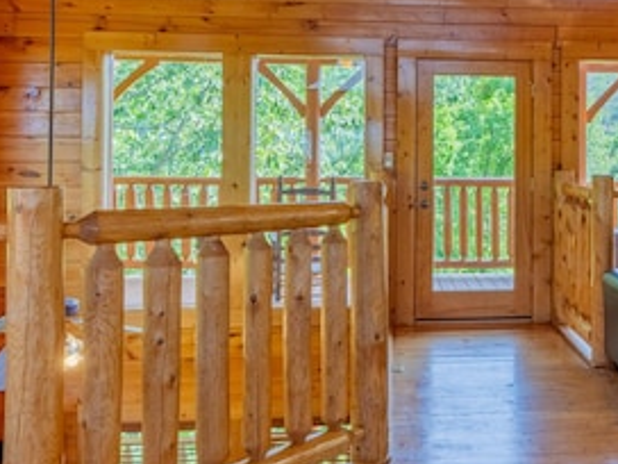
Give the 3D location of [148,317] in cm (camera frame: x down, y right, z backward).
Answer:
(23, -43, -217)

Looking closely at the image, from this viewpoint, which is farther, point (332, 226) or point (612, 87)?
point (612, 87)

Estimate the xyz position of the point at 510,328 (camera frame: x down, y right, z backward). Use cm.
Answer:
(69, 143, -489)

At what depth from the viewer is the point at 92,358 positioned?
6.82ft

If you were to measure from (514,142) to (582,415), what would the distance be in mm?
2423

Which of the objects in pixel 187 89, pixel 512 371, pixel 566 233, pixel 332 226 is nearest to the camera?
pixel 332 226

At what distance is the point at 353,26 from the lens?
4.99 m

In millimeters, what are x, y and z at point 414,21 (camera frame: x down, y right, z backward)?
(-1529, 770, -4945)

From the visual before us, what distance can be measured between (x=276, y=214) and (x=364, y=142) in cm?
293

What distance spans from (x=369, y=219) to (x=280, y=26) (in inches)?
114

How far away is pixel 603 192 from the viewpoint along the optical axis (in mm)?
3673

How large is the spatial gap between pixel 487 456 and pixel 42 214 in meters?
1.86

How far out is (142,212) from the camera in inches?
80.6

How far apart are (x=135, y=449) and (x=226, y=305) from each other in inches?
138

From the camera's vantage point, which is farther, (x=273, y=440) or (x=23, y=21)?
(x=23, y=21)

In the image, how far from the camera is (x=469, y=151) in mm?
5104

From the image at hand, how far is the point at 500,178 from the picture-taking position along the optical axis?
5128 mm

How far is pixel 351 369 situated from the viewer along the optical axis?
2.84 m

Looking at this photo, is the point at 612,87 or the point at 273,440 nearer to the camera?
the point at 273,440

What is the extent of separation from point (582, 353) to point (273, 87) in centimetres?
385

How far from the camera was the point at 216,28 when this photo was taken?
5123 mm

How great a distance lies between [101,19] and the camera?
5.19 metres

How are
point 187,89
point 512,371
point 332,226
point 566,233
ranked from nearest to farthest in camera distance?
point 332,226 → point 512,371 → point 566,233 → point 187,89
